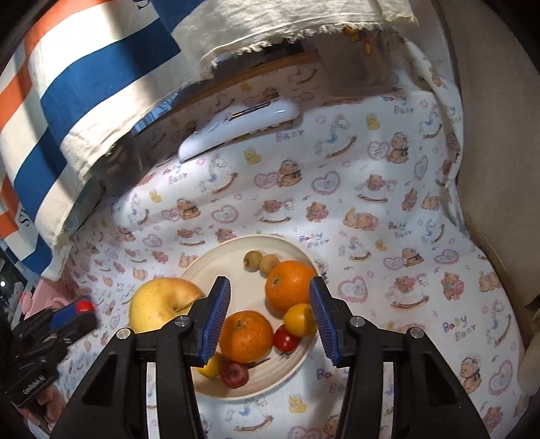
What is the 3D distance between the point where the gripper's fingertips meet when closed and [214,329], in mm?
55

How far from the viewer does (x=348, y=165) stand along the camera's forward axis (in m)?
0.21

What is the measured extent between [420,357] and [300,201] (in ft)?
0.72

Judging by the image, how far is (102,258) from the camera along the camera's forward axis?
12.72 inches

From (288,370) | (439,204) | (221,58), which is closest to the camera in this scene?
(221,58)

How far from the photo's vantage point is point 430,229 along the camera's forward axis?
23.2 cm

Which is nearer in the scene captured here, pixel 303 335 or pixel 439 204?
pixel 303 335

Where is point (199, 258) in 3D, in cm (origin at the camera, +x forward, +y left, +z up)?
(26.8, 9.5, -4.2)

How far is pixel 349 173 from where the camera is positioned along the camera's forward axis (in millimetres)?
221

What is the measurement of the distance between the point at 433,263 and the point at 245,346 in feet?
0.71

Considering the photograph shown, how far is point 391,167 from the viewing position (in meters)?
0.20

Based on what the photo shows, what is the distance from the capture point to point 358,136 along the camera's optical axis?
0.19 meters

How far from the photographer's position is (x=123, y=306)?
29.5 cm

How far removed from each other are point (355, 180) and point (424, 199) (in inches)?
4.52

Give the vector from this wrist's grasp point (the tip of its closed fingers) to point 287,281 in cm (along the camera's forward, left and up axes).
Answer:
(4.5, -1.4, -1.0)

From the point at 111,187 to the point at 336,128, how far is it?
32.5 cm

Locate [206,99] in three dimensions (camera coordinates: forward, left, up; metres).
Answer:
(0.274, 0.102, 0.204)

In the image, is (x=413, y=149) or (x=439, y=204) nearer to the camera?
(x=413, y=149)

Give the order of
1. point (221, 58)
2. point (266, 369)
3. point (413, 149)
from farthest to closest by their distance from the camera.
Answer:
point (413, 149)
point (266, 369)
point (221, 58)

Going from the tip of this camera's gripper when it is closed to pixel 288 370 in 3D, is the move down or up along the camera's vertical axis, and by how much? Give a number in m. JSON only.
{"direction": "down", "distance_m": 0.076}

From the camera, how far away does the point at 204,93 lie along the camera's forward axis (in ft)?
0.90

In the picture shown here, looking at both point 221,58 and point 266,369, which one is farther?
point 266,369

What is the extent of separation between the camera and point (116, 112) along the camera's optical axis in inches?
5.52

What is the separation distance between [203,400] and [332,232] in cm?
25.1

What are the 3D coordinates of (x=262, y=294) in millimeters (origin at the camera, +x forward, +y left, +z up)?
(220, 8, -74)

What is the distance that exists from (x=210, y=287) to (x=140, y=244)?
148mm

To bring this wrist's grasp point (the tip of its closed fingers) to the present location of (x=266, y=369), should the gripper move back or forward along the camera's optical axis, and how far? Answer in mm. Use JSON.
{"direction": "forward", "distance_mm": 27}
